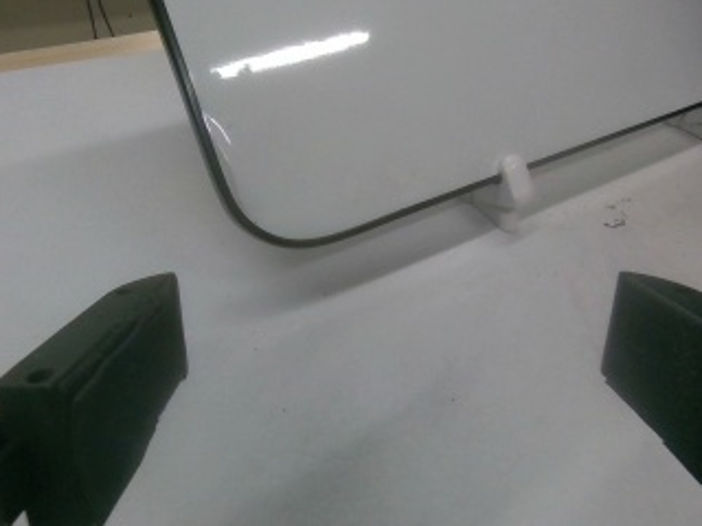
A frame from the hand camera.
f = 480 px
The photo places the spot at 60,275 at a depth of 19.8 cm.
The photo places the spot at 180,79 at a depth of 15.8 cm.
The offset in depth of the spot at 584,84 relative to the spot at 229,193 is 6.4 cm.
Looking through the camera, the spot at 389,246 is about 21.7 cm away.
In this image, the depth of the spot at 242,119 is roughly 16.5 cm.
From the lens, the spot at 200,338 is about 17.9 cm away.
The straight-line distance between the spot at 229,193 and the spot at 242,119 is 2.7 cm.
